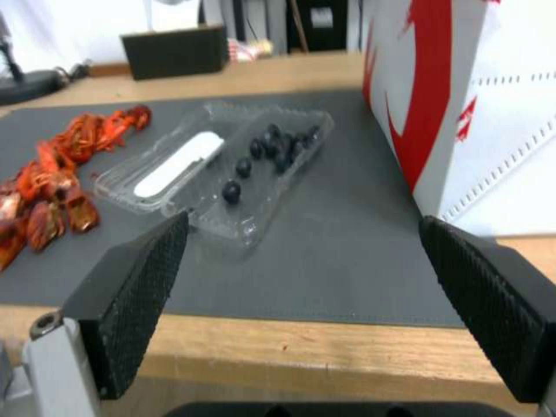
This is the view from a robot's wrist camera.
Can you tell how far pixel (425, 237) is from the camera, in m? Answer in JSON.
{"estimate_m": 0.119}
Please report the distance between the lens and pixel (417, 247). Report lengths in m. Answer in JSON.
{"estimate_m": 0.231}
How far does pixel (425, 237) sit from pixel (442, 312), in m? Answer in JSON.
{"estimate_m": 0.096}
